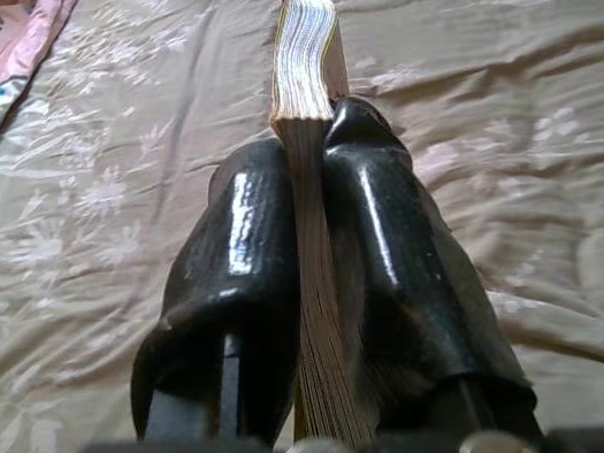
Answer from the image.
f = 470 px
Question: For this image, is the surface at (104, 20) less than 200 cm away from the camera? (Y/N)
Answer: Y

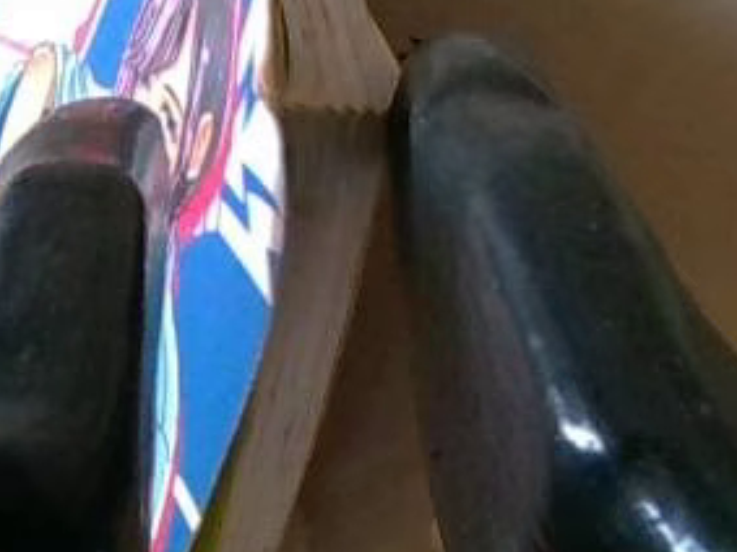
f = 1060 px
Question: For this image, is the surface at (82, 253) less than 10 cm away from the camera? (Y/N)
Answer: Y

